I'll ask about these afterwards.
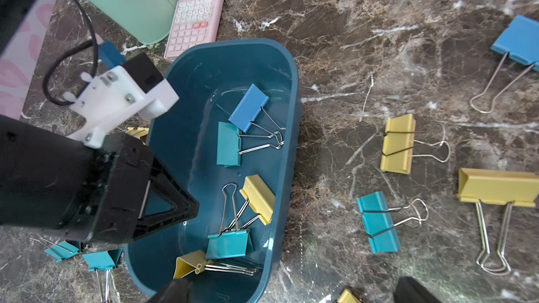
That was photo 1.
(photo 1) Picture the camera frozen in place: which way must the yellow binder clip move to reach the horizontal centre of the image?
Left.
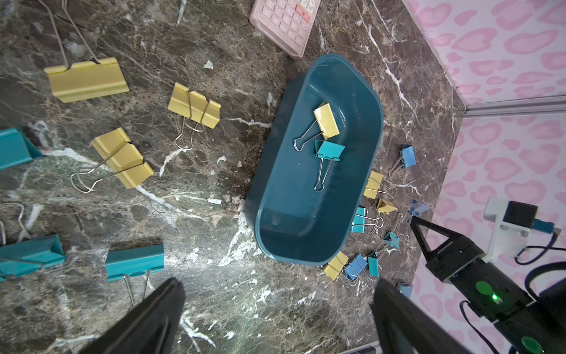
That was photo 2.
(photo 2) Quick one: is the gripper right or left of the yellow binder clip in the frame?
Right.
